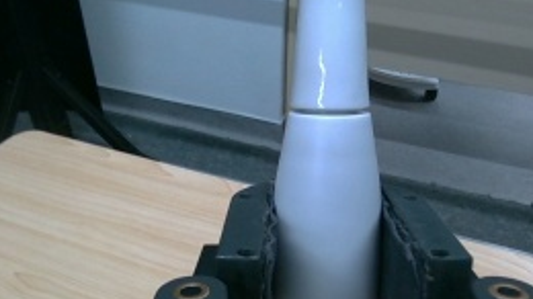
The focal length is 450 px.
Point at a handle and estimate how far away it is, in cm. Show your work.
Pixel: (324, 152)
Endpoints: (275, 191), (380, 193)
Span in the image = sqrt((380 - 275)^2 + (193 - 191)^2) = 105 px
True span: about 2.1 cm
Distance = focal length * true span / span in the image = 450 * 2.1 / 105 = 9.0 cm
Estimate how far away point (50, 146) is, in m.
0.512
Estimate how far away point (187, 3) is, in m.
1.328
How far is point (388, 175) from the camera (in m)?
1.435
